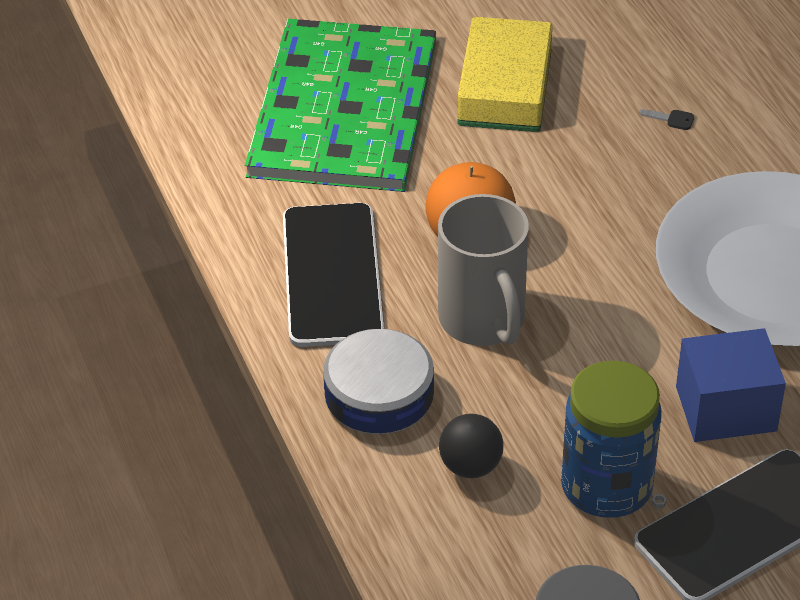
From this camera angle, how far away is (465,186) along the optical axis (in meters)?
1.68

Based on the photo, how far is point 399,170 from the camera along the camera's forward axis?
177.0cm

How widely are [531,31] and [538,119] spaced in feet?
0.33

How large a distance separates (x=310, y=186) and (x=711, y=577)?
518 millimetres

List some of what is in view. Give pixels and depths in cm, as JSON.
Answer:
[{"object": "phone", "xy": [331, 273], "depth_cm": 169.5}, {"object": "sponge", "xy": [505, 74], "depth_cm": 182.4}]

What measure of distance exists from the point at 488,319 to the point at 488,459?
0.470 ft

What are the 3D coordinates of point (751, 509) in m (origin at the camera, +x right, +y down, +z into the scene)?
(0.258, 0.154, 1.520)

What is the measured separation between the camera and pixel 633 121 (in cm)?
183.2

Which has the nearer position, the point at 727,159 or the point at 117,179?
the point at 727,159

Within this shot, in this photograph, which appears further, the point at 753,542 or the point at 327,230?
the point at 327,230

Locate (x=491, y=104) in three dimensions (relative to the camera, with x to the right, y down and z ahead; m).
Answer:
(0.080, -0.171, 1.807)

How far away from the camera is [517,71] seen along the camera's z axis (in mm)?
1826

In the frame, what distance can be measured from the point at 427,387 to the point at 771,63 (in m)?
0.53

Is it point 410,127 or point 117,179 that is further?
point 117,179

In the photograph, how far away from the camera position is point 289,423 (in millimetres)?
1594

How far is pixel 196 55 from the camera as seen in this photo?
1.90 metres

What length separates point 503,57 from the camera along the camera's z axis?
1.84m

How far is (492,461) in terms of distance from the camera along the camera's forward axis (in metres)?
1.53
